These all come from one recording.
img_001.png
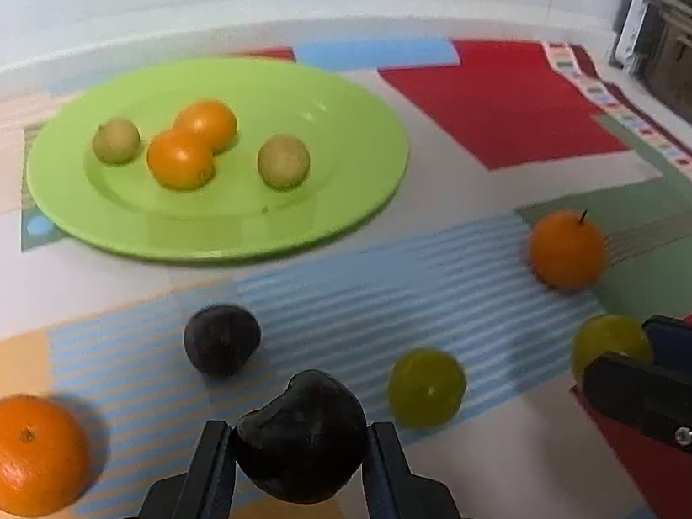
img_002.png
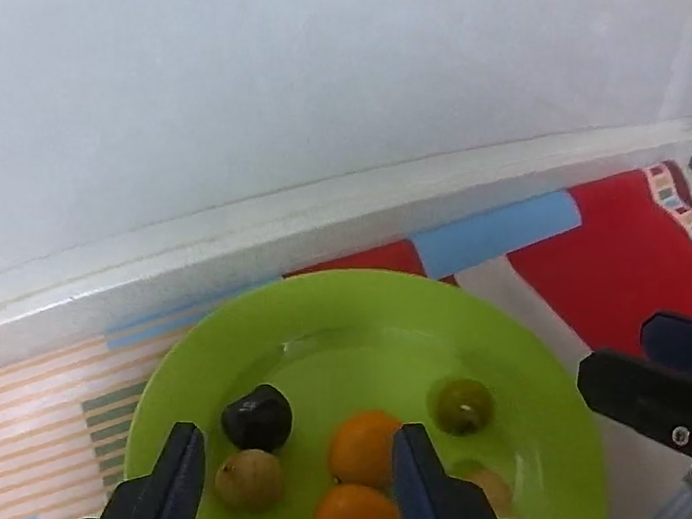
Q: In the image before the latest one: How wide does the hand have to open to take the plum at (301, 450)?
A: 3.0 cm
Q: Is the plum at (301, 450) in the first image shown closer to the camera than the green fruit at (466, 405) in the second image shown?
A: yes
